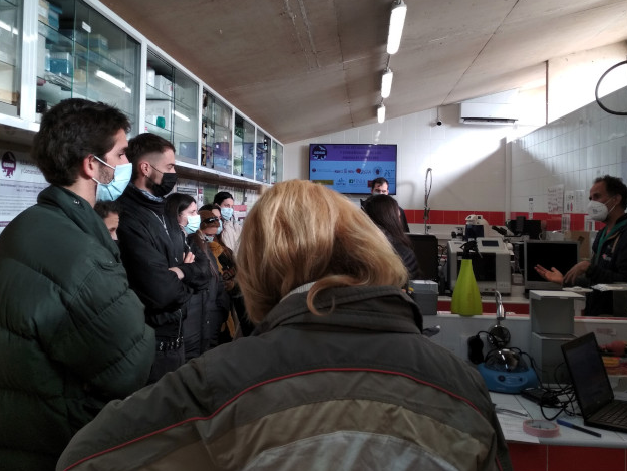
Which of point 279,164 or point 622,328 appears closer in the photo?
point 622,328

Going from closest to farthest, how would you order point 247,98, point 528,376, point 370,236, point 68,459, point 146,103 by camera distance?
point 68,459 < point 370,236 < point 528,376 < point 146,103 < point 247,98

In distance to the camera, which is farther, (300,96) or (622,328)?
(300,96)

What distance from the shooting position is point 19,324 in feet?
4.01

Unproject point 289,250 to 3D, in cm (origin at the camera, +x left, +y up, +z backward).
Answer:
(4, -3, -93)

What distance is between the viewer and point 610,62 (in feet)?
23.6

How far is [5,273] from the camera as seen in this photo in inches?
49.3

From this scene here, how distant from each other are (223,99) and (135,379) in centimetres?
364

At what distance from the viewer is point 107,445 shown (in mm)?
775

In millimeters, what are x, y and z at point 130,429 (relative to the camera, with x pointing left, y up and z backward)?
(263, -279, -771)

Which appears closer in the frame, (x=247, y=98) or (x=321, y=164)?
(x=247, y=98)

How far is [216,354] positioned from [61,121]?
3.34ft

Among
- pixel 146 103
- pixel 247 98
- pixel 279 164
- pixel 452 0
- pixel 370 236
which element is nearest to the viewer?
pixel 370 236

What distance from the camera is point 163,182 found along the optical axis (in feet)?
8.13

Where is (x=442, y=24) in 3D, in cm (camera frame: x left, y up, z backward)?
(-114, 186, -477)

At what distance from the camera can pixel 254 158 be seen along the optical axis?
603cm

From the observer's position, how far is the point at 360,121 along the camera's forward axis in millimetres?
8303

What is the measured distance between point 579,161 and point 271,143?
12.2ft

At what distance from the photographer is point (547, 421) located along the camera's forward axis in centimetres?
184

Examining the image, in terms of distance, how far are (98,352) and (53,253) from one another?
0.26 m

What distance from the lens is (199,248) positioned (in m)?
3.16

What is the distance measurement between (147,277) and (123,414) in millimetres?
1519

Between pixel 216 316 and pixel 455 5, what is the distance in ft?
10.2
